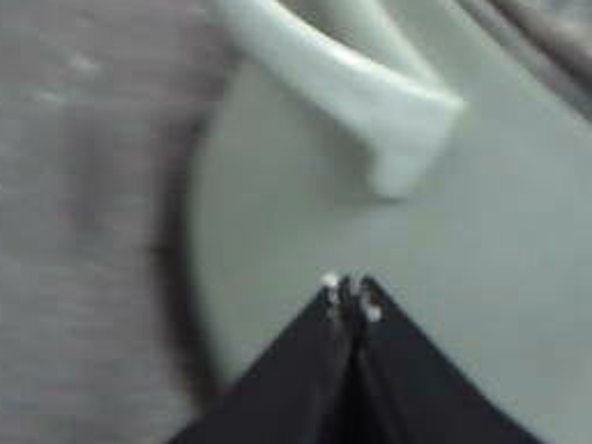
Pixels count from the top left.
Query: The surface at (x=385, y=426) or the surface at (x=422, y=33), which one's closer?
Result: the surface at (x=385, y=426)
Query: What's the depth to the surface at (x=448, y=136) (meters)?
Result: 0.19 metres
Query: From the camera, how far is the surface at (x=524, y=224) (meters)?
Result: 0.19 metres
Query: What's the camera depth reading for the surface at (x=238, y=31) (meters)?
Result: 0.19 metres
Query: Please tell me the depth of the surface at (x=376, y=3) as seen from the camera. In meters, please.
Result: 0.21 metres
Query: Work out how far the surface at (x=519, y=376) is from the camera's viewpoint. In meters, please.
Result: 0.19 metres
